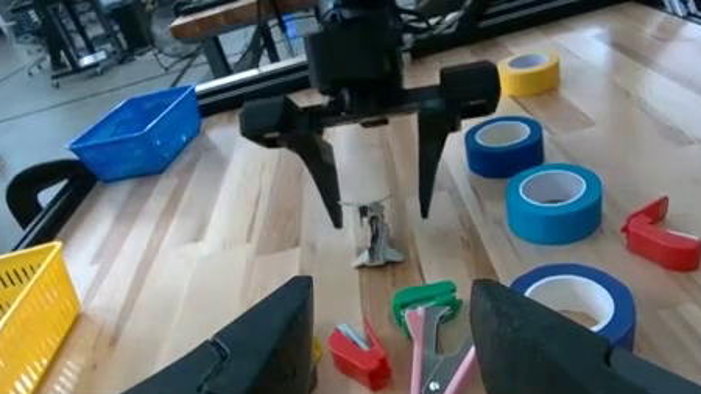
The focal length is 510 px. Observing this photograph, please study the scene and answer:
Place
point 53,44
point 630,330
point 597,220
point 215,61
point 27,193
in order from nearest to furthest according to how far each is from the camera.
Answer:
point 630,330, point 597,220, point 27,193, point 215,61, point 53,44

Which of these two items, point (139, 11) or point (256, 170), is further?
point (139, 11)

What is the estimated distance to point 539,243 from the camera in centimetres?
33.1

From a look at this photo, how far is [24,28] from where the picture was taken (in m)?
4.687

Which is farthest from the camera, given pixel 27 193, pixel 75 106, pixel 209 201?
pixel 75 106

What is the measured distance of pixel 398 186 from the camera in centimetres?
44.0

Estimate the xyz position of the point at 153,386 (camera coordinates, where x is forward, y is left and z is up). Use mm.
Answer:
(61, 24, -24)

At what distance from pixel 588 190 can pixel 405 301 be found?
139 mm

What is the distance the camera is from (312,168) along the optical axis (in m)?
0.376

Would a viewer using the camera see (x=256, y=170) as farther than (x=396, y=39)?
Yes

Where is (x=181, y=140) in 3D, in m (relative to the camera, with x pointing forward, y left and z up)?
(0.643, 0.214, 0.070)

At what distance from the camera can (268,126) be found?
36.7 centimetres

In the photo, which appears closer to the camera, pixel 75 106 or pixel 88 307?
pixel 88 307

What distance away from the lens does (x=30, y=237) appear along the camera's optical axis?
20.01 inches

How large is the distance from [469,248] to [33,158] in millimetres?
3765

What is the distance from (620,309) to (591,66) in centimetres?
38.1

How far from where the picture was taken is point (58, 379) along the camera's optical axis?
0.336 metres

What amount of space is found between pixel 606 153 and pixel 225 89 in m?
0.551

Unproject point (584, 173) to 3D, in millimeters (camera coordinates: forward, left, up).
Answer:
(337, -156, 15)

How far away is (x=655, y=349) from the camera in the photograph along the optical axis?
0.801 ft

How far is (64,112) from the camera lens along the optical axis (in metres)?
4.132

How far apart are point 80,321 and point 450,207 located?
0.302m

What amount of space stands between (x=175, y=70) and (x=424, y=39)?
4111mm
